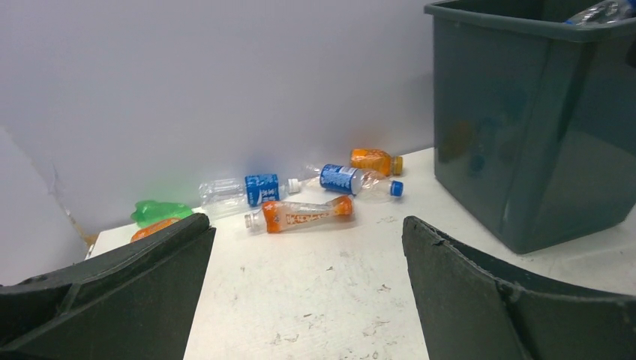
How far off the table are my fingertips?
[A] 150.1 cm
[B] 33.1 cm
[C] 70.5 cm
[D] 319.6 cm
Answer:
[B]
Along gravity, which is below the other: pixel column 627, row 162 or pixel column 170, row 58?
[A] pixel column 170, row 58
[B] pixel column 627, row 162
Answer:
[B]
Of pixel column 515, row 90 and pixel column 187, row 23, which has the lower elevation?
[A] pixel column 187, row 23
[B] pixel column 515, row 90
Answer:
[B]
